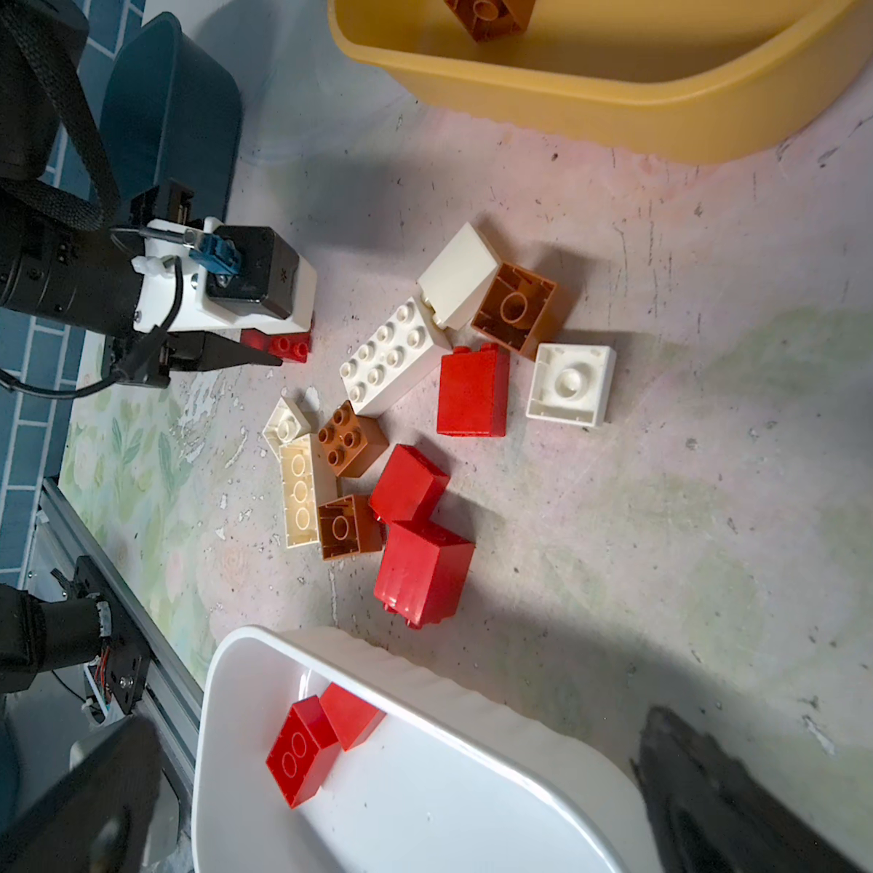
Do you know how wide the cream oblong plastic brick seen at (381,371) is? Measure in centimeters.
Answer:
around 3.8 cm
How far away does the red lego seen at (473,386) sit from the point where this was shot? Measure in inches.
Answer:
around 9.6 in
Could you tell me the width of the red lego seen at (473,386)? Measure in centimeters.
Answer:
around 3.4 cm
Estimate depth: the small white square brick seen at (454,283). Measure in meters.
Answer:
around 0.257 m
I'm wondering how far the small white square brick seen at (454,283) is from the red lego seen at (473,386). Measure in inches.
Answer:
around 2.1 in
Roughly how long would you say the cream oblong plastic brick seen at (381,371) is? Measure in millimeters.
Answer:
around 65 mm
